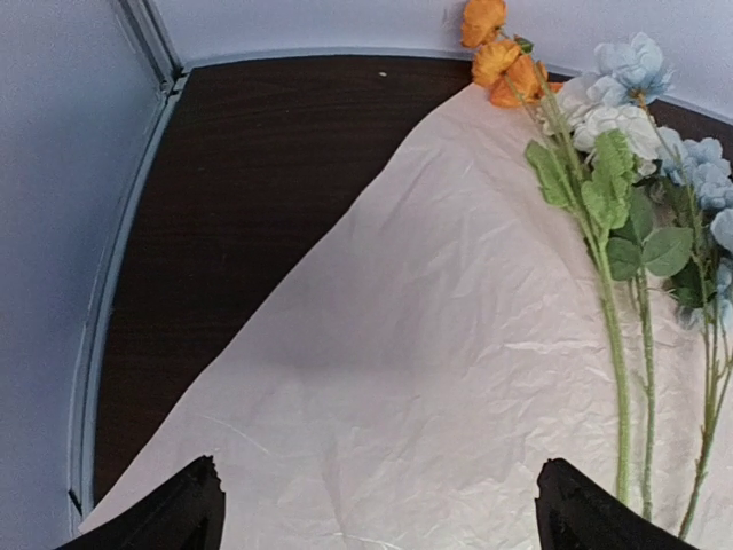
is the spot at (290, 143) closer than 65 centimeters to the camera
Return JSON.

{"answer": true}

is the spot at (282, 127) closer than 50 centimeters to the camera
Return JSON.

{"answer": true}

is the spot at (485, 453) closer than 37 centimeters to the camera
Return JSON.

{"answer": true}

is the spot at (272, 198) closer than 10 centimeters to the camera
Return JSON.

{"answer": false}

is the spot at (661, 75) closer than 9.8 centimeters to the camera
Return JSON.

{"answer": false}

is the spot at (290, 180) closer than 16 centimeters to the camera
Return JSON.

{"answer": false}

